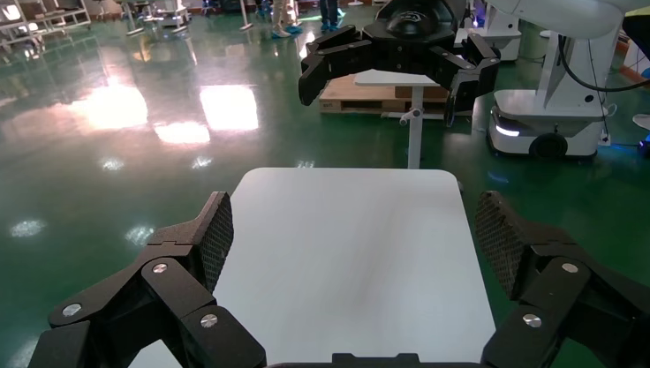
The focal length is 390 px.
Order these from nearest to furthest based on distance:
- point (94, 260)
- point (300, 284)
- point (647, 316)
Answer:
1. point (647, 316)
2. point (300, 284)
3. point (94, 260)

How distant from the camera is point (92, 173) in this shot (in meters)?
2.29

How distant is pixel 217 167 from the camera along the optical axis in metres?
2.35

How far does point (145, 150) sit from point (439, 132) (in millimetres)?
1878

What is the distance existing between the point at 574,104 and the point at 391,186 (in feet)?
4.79

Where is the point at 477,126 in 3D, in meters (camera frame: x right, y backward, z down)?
(0.939, -2.363, -0.354)

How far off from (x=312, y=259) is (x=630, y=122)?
2.56 metres

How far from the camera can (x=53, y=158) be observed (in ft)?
7.97

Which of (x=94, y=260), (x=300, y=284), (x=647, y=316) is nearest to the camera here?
(x=647, y=316)

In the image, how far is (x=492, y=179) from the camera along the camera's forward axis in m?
1.87

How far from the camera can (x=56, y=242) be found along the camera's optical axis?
5.902 feet

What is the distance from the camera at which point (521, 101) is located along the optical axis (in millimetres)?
2051

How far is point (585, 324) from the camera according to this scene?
4.00 inches

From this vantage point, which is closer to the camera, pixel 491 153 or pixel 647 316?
pixel 647 316

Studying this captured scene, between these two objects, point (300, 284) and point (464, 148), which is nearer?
point (300, 284)

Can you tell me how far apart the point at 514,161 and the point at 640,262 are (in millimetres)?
749

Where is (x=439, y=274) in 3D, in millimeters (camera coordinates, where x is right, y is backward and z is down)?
(215, -722, 171)

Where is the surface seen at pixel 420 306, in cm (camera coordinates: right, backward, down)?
(16.5, -66.3, 21.2)

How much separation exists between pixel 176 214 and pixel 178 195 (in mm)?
177

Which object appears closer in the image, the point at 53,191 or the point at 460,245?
the point at 460,245

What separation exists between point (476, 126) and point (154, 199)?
1.93m

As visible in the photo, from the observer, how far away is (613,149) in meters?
2.12

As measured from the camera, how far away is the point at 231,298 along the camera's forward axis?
2.181 feet
